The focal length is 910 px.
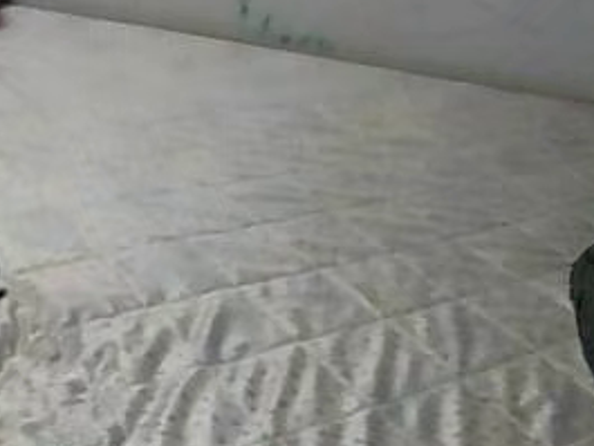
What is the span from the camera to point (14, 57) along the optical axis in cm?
124.5

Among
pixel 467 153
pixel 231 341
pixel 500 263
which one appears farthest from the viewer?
pixel 467 153

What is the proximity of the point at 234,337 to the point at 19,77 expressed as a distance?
605mm

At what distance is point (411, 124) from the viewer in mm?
1233

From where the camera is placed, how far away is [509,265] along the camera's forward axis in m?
0.940

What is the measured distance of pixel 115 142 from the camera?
1.057 m

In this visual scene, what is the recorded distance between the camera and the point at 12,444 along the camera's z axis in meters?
0.617

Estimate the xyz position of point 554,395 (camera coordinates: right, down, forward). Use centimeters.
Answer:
(20.5, 13.8, 76.5)

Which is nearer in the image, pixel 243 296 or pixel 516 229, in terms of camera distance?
pixel 243 296

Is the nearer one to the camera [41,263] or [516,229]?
[41,263]

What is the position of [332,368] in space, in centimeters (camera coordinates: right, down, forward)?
(2.8, 11.6, 74.7)

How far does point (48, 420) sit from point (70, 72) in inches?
27.06

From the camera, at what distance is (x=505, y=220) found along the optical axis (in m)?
1.023

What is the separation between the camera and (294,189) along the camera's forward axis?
1.017 metres

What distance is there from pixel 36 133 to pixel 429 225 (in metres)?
0.456

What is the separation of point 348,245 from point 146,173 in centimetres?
24.0

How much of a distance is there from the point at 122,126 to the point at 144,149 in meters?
0.068

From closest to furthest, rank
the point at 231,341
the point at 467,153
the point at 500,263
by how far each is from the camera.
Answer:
the point at 231,341
the point at 500,263
the point at 467,153

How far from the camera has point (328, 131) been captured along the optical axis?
3.846ft

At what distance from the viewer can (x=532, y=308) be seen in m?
0.873

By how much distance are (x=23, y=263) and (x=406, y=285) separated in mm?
353

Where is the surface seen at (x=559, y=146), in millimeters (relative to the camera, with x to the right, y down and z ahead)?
(338, -100, 1229)
